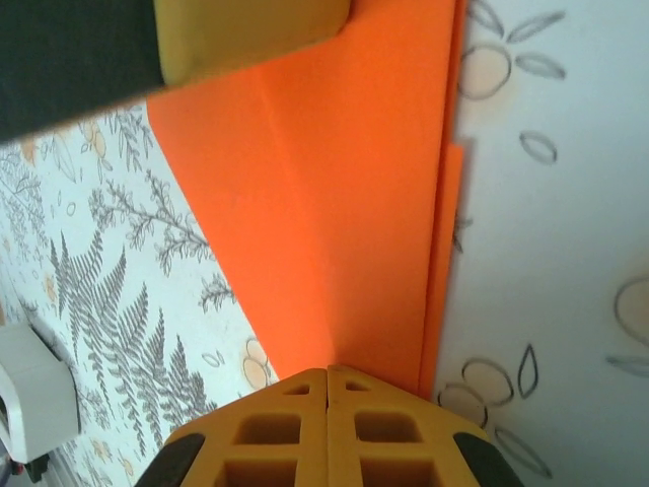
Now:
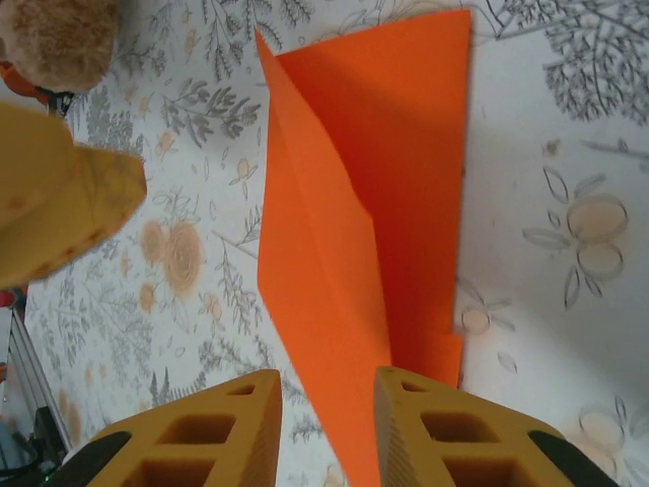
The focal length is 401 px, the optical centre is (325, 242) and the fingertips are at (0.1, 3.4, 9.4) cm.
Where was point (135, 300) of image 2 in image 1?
[17, 150]
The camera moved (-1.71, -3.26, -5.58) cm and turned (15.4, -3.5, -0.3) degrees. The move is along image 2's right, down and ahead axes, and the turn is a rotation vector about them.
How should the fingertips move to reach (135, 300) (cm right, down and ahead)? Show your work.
Same point in image 1: (17, 150)
Lens distortion: small
With the camera's turn undone = (17, 150) rotated by (-15.4, 3.5, 0.3) degrees = (61, 259)
Disparity in x = 61 − 135 = -74 px
Pixels from centre = 61 − 325 = -264 px
Depth = (focal length × move right − pixels from centre × move ahead) ÷ disparity = (401 × (-1.71) − (-264) × (-5.58)) ÷ (-74) = (-685.71 − 1473.12) ÷ (-74) = -2158.83 ÷ (-74) = 29.2 cm
Right of the camera ≈ -14.0 cm
Down from the camera ≈ 4.3 cm
From the fingertips = (right, down, depth) − fingertips = (-14.0, 4.3, 29.2) − (0.1, 3.4, 9.4) = (-14.1, 0.9, 19.8) cm
Between the fingers? no
